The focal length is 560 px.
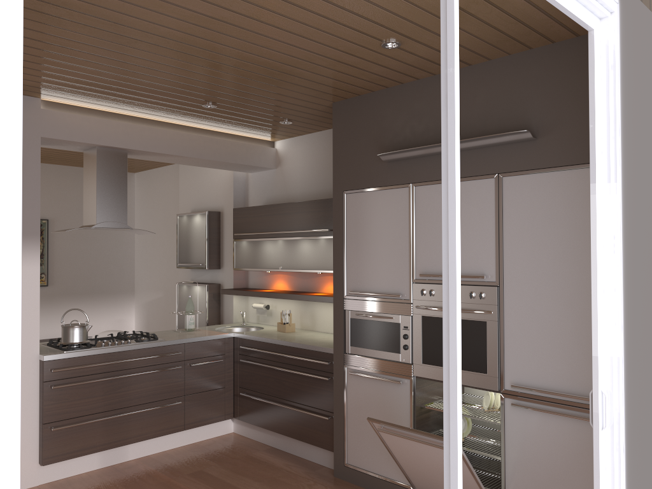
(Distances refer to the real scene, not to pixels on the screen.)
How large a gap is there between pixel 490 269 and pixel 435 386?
3.23 feet

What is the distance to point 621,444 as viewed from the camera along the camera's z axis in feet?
7.28

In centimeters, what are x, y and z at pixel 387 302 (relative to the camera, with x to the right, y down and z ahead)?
(41, 38, 375)

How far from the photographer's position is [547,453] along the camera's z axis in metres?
2.97

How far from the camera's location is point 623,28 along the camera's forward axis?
7.56ft

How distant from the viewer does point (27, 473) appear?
12.7 feet

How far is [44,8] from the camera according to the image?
8.29 feet

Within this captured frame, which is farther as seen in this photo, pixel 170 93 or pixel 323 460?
pixel 323 460

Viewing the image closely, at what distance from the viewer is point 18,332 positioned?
2.36 feet

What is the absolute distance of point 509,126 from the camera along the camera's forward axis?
10.3 ft

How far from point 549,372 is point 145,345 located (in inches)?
117

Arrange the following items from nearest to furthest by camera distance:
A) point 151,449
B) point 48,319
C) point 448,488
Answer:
point 448,488, point 151,449, point 48,319

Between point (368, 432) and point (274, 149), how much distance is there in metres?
2.85

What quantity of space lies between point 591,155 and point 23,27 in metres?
2.66

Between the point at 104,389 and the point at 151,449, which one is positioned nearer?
the point at 104,389

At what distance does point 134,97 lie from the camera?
396cm

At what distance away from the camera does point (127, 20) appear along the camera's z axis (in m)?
2.66

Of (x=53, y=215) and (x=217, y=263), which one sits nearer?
(x=217, y=263)

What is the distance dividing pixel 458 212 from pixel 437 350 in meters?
2.15

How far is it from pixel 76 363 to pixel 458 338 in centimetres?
341

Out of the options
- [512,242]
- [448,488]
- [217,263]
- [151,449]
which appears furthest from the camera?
[217,263]

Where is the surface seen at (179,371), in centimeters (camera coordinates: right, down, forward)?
(-120, 104, 462)

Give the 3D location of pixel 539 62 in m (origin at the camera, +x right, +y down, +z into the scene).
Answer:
(1.14, -0.97, 3.01)
